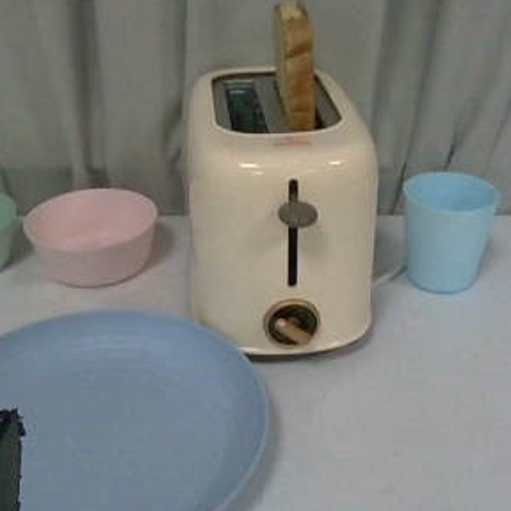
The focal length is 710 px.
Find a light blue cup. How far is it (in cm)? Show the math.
Position in the image: (433, 257)
Edges: (451, 173), (451, 292)
Size in pixels = 292 - 173 = 119 px
Physical size ≈ 10.4 cm
Depth = focal length * physical size / size in pixels = 710 * 10.4 / 119 = 62.1 cm
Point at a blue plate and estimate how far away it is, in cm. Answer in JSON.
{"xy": [145, 412], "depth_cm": 47.3}
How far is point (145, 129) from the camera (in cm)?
64.6
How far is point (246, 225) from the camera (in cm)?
46.0
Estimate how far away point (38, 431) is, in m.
0.459
